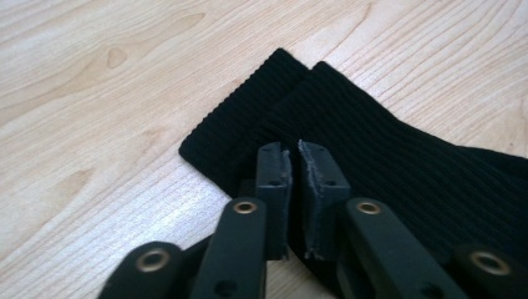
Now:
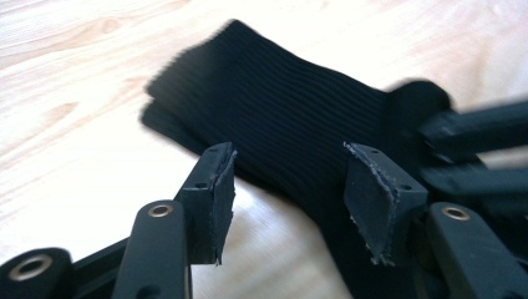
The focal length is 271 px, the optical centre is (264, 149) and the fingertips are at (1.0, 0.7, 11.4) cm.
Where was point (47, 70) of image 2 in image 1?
[52, 125]
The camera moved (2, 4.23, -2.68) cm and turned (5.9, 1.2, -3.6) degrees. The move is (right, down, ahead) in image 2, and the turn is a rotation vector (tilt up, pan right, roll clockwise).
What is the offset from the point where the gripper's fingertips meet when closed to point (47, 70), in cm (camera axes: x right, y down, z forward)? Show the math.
Match in image 1: (52, 125)
Lens distortion: small
With the camera's turn undone = (52, 125) rotated by (-5.9, -1.2, 3.6) degrees = (45, 139)
Parallax in y = 139 - 70 = 69 px
Pixels from centre = 139 - 149 = -10 px
Depth = (focal length * move down - pixels from centre * move ahead) / parallax = (271 * 4.23 - (-10) * (-2.68)) / 69 = (1146.33 - 26.8) / 69 = 1119.53 / 69 = 16.2 cm
Right of the camera = (x - centre x) * depth / focal length = (47 - 264) * 16.2 / 271 = -13.0 cm
Down from the camera = (y - centre y) * depth / focal length = (70 - 149) * 16.2 / 271 = -4.7 cm
Offset = (right, down, depth) - fingertips = (-13.0, -4.7, 16.2) - (1.0, 0.7, 11.4) = (-14.0, -5.4, 4.8) cm
Would the fingertips close on that exact spot? no
